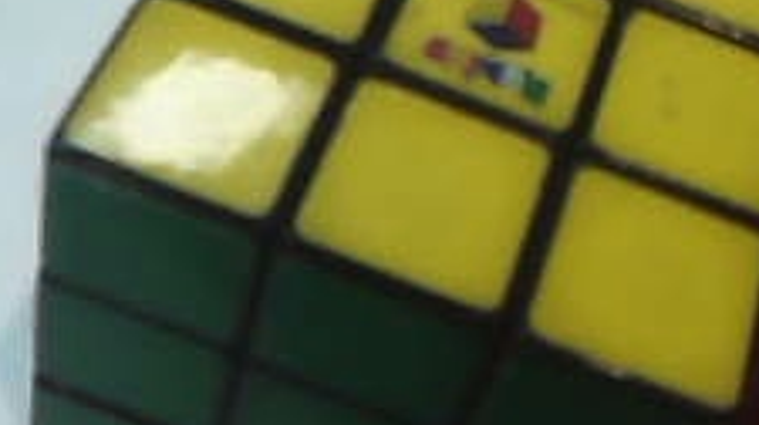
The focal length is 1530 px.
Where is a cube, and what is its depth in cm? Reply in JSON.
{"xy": [423, 160], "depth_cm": 12.0}
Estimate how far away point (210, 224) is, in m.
0.114
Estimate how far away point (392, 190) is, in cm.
11.8
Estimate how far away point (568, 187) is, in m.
0.122
